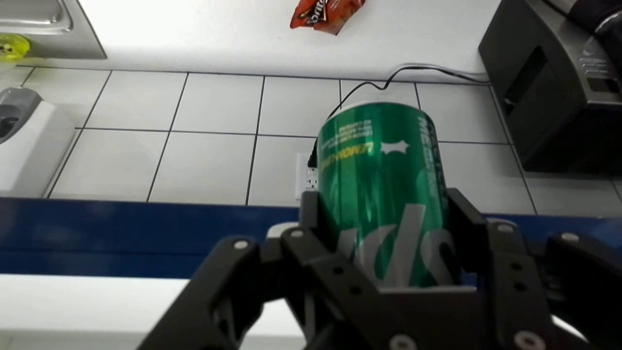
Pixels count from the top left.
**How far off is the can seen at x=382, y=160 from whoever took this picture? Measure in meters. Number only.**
0.140

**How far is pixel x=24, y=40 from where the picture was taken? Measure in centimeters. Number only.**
86.4

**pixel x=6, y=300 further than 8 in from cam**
Yes

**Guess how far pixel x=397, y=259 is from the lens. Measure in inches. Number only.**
4.9

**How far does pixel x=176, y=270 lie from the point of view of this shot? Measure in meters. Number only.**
0.310

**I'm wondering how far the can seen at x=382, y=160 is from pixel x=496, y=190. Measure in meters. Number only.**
0.740

